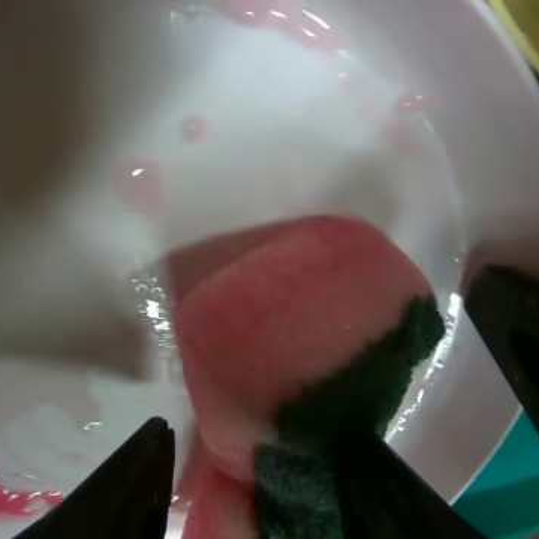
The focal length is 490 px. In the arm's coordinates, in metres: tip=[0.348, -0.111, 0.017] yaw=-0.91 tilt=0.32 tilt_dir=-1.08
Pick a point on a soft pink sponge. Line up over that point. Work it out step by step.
Soft pink sponge: pixel (285, 330)
Going straight down, the gripper lands at: (252, 443)
Error right in the picture ≈ 0.007 m
Error up in the picture ≈ 0.024 m
Picture right, in the arm's axes = (cos(yaw), sin(yaw)) = (cos(-0.91), sin(-0.91)) = (0.614, -0.790)
Picture up, in the arm's axes = (-sin(yaw), cos(yaw)) = (0.790, 0.614)
Move = error right × picture right + error up × picture up = 0.007 × (0.614, -0.790) + 0.024 × (0.790, 0.614) = (0.023, 0.009) m
Goal = tip + move = (0.348, -0.111) + (0.023, 0.009) = (0.371, -0.102) m
Distance to move = √(0.023² + 0.009²) = 0.025 m
Lined up before moving (within 0.02 m)? 0.025 ≥ 0.02, so no
